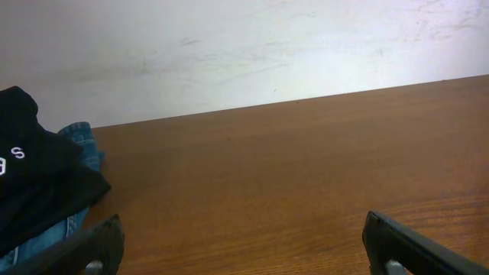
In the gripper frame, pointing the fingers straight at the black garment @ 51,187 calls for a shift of 21.5cm left and 9.7cm down.
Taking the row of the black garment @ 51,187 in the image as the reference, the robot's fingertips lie below it.
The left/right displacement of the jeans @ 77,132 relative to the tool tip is 28.6cm left.
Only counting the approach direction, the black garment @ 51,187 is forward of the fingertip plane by 14.9cm.
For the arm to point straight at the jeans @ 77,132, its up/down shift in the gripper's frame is 10.4cm down.
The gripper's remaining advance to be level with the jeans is 30.9cm.
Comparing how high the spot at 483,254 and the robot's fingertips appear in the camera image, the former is lower.
